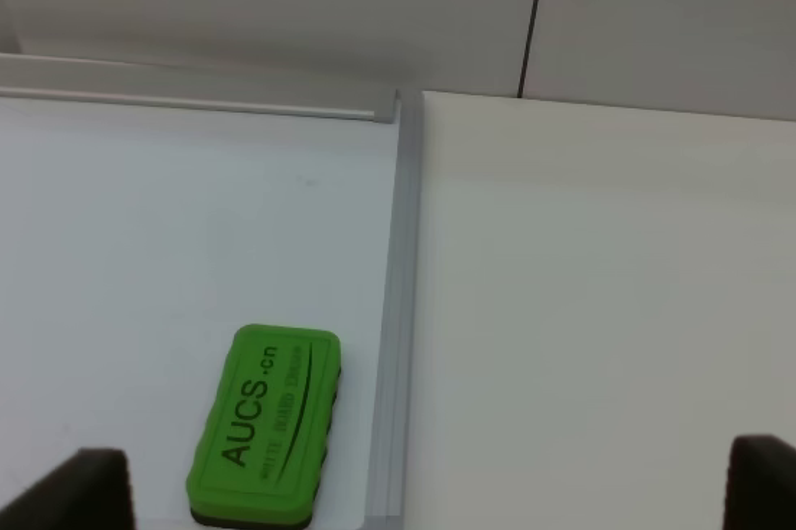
> Estimate how far from the lens the green eraser is.
About 42 centimeters from the camera.
> Ignore everything else; how wide is the green eraser?
Looks like 6 centimeters.
